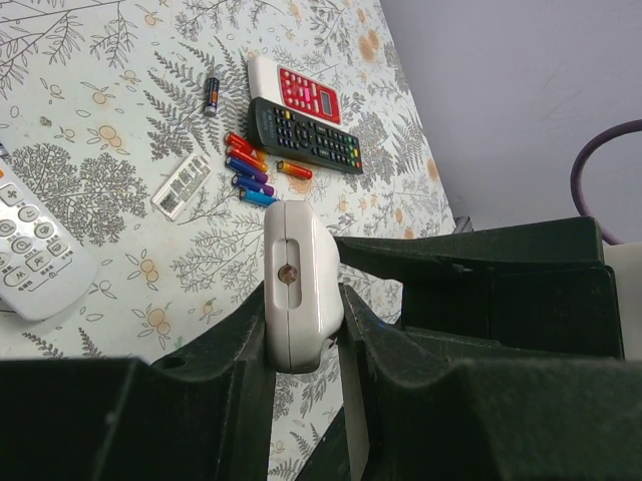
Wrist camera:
**For this photo, is pixel (456, 260) or pixel (355, 359) closer to the camera?
A) pixel (355, 359)
B) pixel (456, 260)**
A

**What distance is there between pixel (568, 261) and pixel (355, 359)?
A) 5.1 centimeters
B) 3.2 centimeters
C) 12.7 centimeters
D) 8.0 centimeters**
C

**Tell me the distance from the viewpoint to pixel (324, 110).
A) 44.0 centimeters
B) 26.0 centimeters**
A

**what depth is pixel (85, 23) at
A) 7.6 centimeters
B) 26.8 centimeters
C) 14.3 centimeters**
B

**Give the depth of pixel (182, 266) relative to the camera.
A) 29.6 centimeters
B) 20.7 centimeters
C) 14.5 centimeters**
A

**What is the range offset of pixel (568, 261) behind pixel (272, 249)?
A) 5.7 centimeters
B) 10.4 centimeters
C) 18.9 centimeters
D) 3.2 centimeters**
A

**distance pixel (324, 110) and pixel (85, 23)
A) 50.7 centimeters
B) 24.2 centimeters**
B

